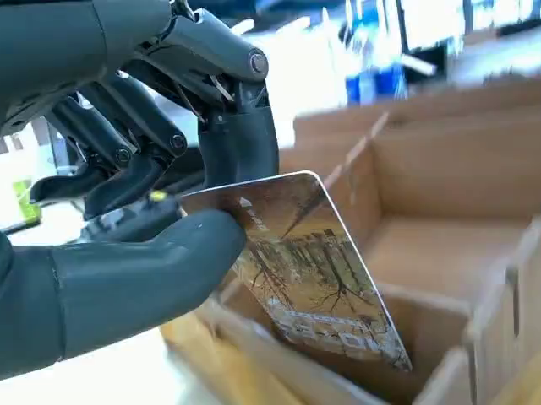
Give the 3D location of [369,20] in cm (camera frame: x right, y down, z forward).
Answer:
(11.6, -21.5, 44.6)

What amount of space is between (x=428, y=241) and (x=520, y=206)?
44 mm

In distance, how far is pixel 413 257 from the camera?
199 mm

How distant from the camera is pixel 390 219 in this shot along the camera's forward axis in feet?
0.759

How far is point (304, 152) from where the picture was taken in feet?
0.873

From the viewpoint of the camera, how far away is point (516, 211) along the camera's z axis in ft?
0.601

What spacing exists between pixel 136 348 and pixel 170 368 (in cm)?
4.5

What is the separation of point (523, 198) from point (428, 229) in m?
0.046

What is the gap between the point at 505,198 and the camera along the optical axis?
0.603ft

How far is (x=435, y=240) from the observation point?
0.202 meters

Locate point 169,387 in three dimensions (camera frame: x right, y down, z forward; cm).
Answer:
(-6.2, 11.4, 21.8)

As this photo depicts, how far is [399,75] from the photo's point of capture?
431 mm

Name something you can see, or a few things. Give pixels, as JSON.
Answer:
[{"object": "card", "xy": [301, 261]}]

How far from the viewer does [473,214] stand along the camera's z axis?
0.197 m

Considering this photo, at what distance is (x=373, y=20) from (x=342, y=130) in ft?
0.828
